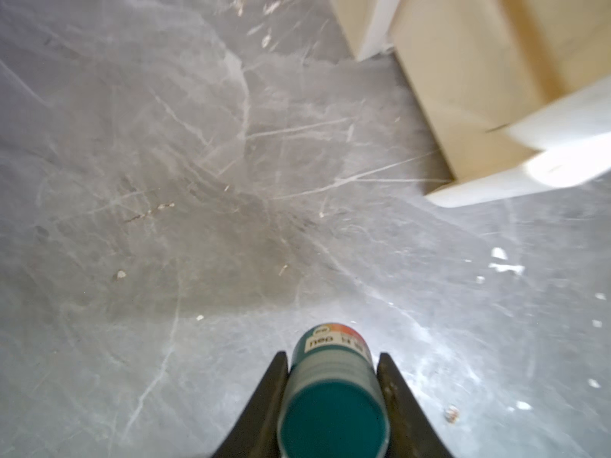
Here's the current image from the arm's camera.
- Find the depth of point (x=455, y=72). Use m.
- ~0.119m.
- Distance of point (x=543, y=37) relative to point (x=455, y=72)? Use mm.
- ~42mm.
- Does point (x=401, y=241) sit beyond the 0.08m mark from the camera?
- Yes.
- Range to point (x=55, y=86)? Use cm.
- ~16.1cm.
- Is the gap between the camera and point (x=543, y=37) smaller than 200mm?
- Yes.
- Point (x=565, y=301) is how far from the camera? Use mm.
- ~162mm.
